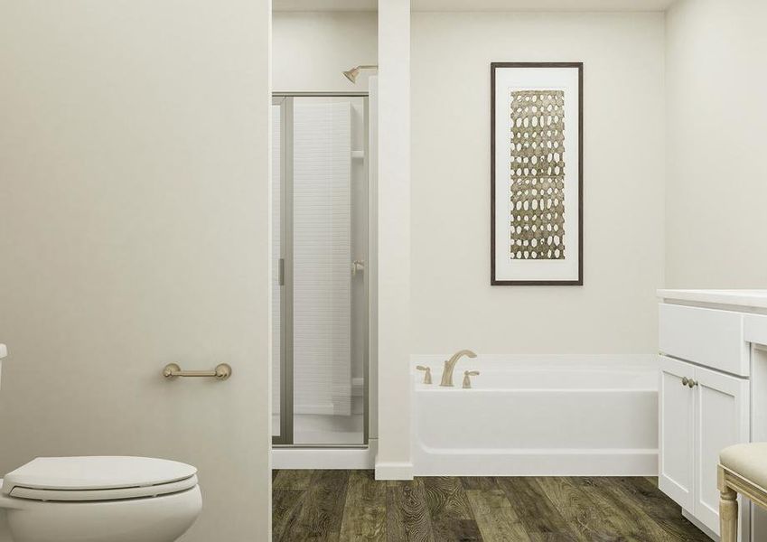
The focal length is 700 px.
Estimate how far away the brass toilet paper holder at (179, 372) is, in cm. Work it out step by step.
Opposite edges: (162, 371), (232, 371)
Physical size ≈ 20.3 cm
Size in pixels = 232 - 162 = 70 px
Depth = focal length × physical size / size in pixels = 700 × 20.3 / 70 = 203.0 cm
